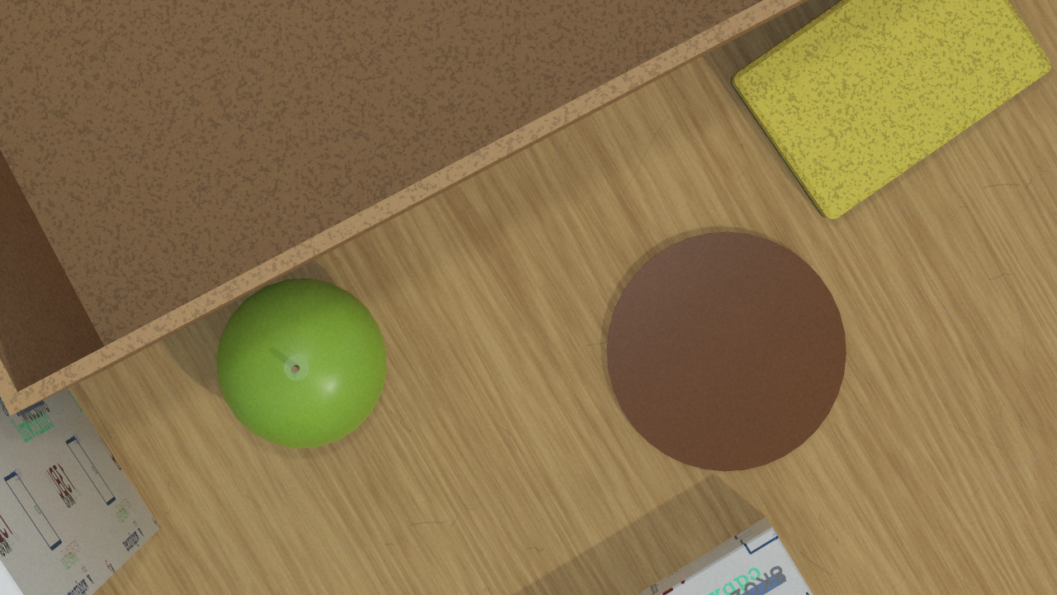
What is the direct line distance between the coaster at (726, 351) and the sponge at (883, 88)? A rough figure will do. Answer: 0.1 m
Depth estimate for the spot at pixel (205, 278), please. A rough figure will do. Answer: 1.2 m
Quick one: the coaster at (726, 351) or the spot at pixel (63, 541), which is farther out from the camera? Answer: the coaster at (726, 351)
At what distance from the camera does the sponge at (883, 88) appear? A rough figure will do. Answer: 1.2 m
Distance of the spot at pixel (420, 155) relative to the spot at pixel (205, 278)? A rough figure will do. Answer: 0.1 m
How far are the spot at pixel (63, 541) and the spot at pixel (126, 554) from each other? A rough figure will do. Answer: 0.1 m
